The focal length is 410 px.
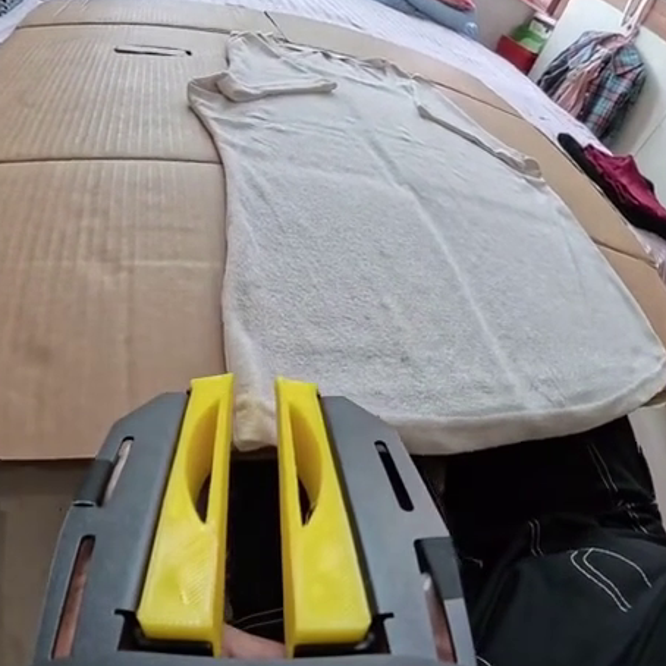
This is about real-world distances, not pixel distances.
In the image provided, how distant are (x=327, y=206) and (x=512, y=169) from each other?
636 millimetres

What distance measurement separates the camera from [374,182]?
60.2 cm

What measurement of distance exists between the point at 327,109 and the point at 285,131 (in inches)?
6.75

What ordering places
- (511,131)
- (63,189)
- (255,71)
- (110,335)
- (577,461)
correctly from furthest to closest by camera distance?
(511,131) > (255,71) > (577,461) > (63,189) > (110,335)

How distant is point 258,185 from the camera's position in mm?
494

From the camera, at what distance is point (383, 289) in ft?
1.501

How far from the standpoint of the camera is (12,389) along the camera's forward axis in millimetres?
246

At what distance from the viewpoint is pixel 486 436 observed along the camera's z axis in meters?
0.408

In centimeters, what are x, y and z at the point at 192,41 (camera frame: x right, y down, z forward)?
(-29.3, -71.1, 82.4)

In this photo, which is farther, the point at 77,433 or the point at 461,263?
the point at 461,263

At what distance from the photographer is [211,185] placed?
47.3 cm

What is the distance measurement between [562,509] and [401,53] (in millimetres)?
1537

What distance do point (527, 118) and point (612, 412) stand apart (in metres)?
1.475

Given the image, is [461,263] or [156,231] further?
[461,263]

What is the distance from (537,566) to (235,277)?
44.4cm

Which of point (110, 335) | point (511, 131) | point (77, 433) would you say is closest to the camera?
point (77, 433)

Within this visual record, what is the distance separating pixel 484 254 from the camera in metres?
0.602

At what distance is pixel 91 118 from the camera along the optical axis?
19.50 inches

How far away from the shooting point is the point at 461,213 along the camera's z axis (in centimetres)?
65.1

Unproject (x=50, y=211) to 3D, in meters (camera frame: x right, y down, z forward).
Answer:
(-0.290, -0.139, 0.361)

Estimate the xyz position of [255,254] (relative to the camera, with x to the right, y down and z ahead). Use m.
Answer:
(-0.077, -0.082, 0.416)

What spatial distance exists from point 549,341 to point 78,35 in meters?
1.138
